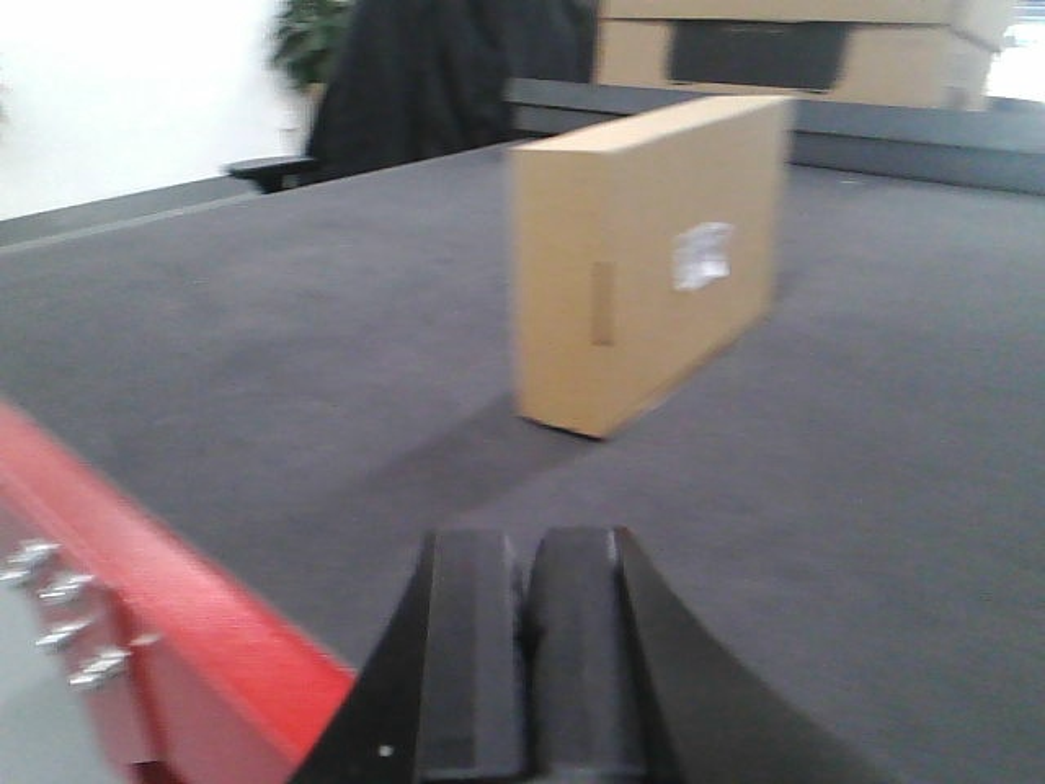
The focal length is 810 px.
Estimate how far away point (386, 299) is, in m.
0.628
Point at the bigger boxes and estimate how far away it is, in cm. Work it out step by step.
Position in the image: (768, 56)
Opposite edges: (600, 53), (991, 53)
Size in pixels = 991 - 600 = 391 px
Actual size ~ 51.7 cm
Distance from the camera = focal length * actual size / size in pixels = 810 * 51.7 / 391 = 107.1 cm
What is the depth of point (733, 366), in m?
0.503
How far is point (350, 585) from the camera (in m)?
0.332
